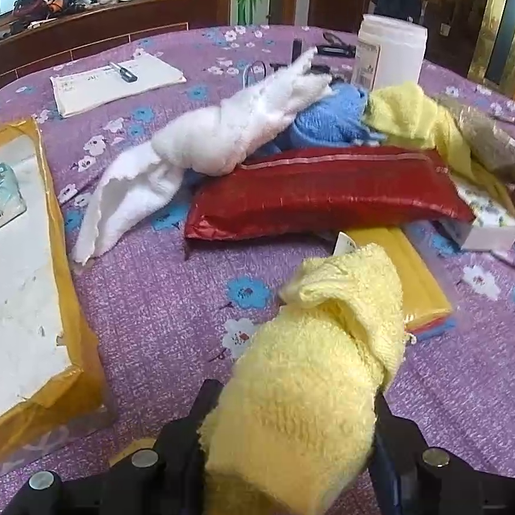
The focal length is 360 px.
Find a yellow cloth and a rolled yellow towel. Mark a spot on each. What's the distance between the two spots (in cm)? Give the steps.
Yellow cloth: at (415, 118), depth ≈ 23.7 cm
Rolled yellow towel: at (320, 345), depth ≈ 9.5 cm
Difference in the image plane ≈ 16.9 cm
Depth difference = 23.7 − 9.5 = 14.2 cm
Total distance = √(difference in the image plane² + depth difference²) = √(16.9² + 14.2²) = 22.1 cm
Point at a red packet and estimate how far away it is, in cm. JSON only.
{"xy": [320, 192], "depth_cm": 18.6}
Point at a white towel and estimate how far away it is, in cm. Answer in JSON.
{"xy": [226, 139], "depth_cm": 18.4}
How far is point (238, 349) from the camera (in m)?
0.165
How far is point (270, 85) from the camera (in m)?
0.191
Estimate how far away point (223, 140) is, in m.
0.184
